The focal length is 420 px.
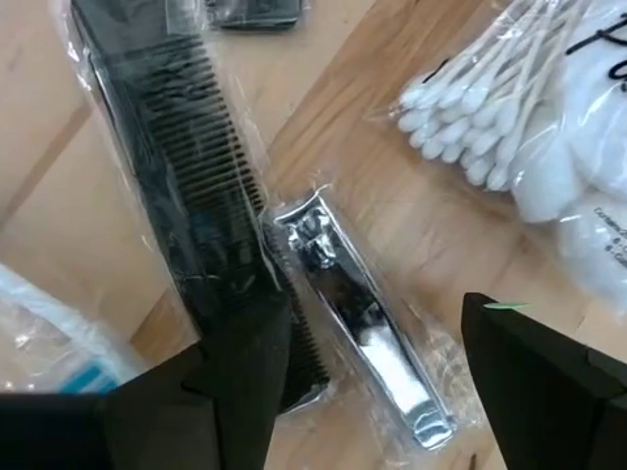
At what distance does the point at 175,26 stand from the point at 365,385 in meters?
0.114

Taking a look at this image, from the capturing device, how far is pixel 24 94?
116 millimetres

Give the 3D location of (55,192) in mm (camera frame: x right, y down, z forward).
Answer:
(-68, -11, 115)

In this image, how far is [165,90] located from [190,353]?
0.077 m

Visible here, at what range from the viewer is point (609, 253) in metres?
0.107

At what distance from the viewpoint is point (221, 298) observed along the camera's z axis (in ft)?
0.380

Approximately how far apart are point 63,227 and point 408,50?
108 mm

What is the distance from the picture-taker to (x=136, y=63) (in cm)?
11.8

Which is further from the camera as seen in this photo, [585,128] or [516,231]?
[516,231]

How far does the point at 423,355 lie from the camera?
0.121 meters

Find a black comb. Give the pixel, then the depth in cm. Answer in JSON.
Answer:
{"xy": [201, 196], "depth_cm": 11.7}

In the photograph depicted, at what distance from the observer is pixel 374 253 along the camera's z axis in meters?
0.121

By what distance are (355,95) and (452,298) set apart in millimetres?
65

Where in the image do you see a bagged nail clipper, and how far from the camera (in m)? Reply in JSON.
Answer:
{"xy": [357, 320], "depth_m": 0.115}

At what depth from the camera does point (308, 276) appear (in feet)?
0.378

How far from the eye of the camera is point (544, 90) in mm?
105

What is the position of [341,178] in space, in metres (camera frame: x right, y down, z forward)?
(0.008, -0.016, 0.121)
